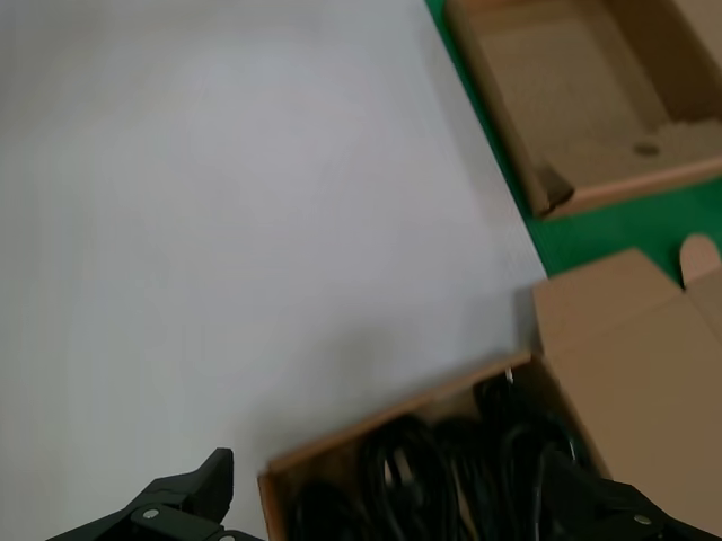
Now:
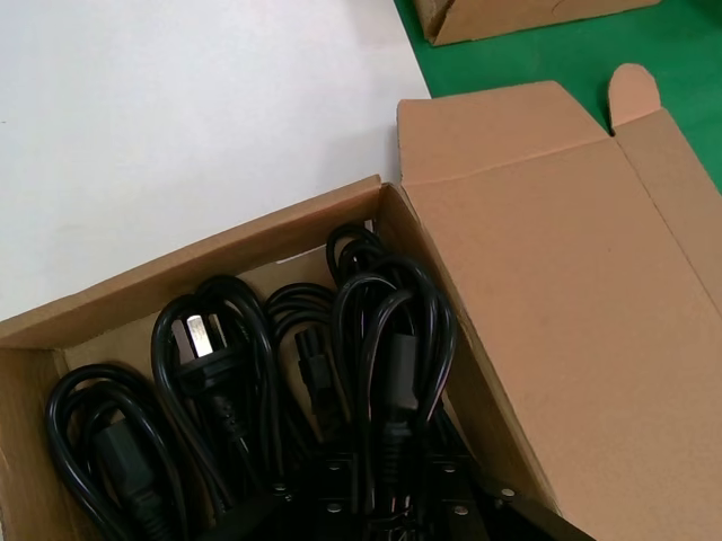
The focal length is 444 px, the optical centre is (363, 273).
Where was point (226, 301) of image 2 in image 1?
[409, 435]
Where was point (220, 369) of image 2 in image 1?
[420, 493]
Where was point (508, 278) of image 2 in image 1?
[624, 425]
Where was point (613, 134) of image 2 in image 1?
[684, 289]
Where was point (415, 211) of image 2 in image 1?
[556, 376]
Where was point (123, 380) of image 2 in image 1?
[337, 495]
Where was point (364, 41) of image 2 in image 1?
[489, 220]
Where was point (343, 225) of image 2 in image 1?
[492, 377]
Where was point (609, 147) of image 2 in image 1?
[682, 300]
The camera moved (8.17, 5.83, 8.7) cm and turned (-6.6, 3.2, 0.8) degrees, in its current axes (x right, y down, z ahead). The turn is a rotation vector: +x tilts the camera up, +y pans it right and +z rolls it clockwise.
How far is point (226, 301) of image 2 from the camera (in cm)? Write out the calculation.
Same point in image 1: (409, 435)
Lens distortion: small
With the camera's turn undone = (409, 435) rotated by (6.6, -3.2, -0.8) degrees = (385, 378)
Shift in x = 385 - 226 = 159 px
Pixels from centre = 385 - 363 = 22 px
Depth = (focal length * move right - pixels from centre * move ahead) / shift = (444 * 8.17 - 22 * 8.7) / 159 = (3627.48 - 191.4) / 159 = 3436.08 / 159 = 21.6 cm
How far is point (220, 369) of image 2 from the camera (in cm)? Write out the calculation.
Same point in image 1: (420, 493)
Lens distortion: small
With the camera's turn undone = (420, 493) rotated by (6.6, -3.2, -0.8) degrees = (395, 431)
Shift in x = 395 - 220 = 175 px
Pixels from centre = 395 - 363 = 32 px
Depth = (focal length * move right - pixels from centre * move ahead) / shift = (444 * 8.17 - 32 * 8.7) / 175 = (3627.48 - 278.4) / 175 = 3349.08 / 175 = 19.1 cm
